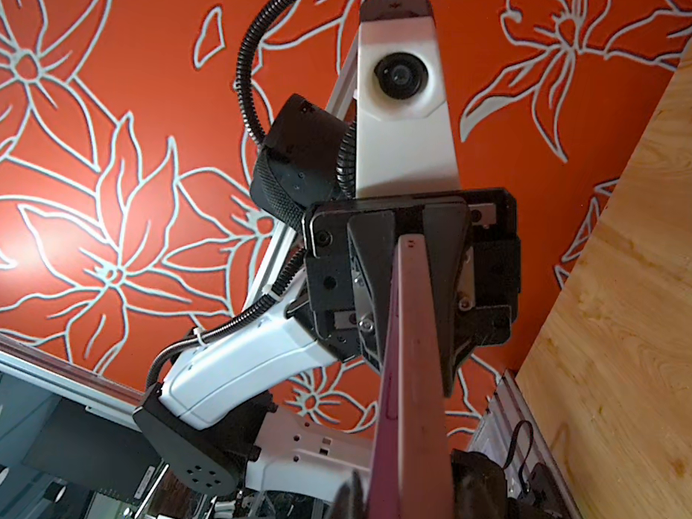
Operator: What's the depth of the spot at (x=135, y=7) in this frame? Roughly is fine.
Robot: 0.73 m, roughly.
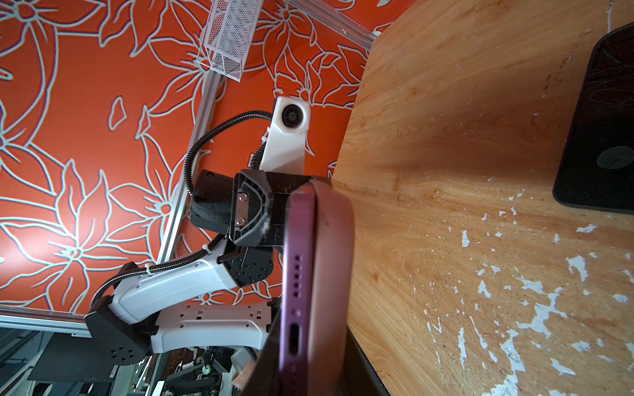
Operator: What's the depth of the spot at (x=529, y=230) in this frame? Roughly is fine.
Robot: 0.22 m, roughly.
